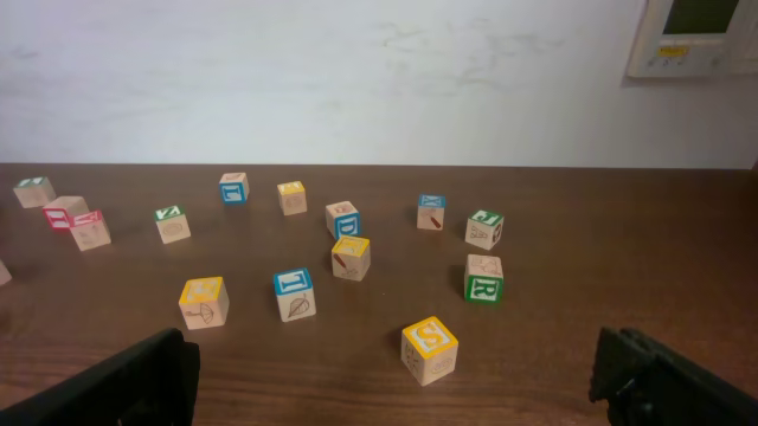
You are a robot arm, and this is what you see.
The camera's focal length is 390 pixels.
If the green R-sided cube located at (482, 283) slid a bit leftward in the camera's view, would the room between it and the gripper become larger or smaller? smaller
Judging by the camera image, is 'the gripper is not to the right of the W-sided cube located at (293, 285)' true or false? false
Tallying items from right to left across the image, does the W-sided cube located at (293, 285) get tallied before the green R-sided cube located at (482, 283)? no
